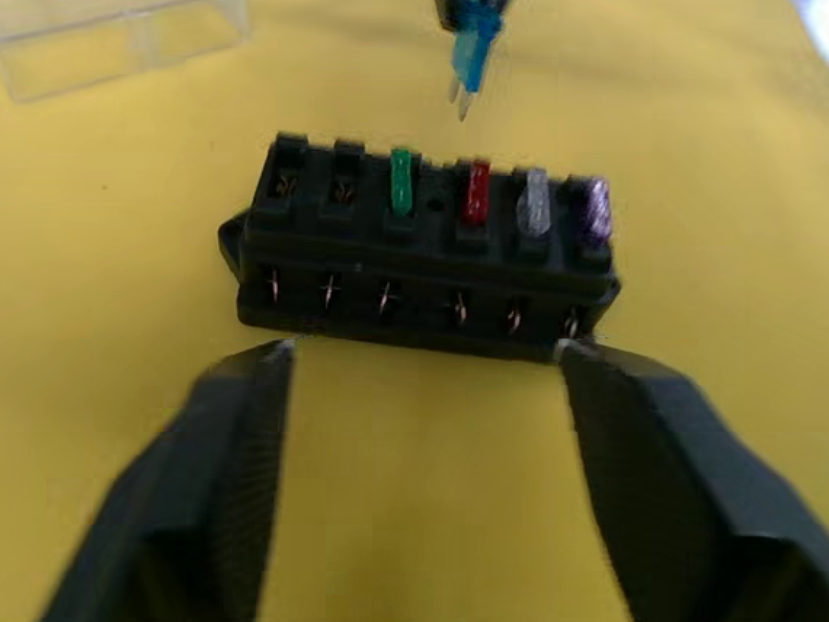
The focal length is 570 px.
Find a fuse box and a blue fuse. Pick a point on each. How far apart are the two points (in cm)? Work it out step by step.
Fuse box: pixel (423, 265), depth ≈ 13.6 cm
Blue fuse: pixel (474, 32), depth ≈ 11.1 cm
Difference across the image ≈ 4.4 cm
Depth difference = 13.6 - 11.1 = 2.5 cm
Straight-line distance = sqrt(difference across the image^2 + depth difference^2) = sqrt(4.4^2 + 2.5^2) = 5.1 cm
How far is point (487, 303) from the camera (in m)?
0.142
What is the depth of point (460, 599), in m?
0.094
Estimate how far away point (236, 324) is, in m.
0.153
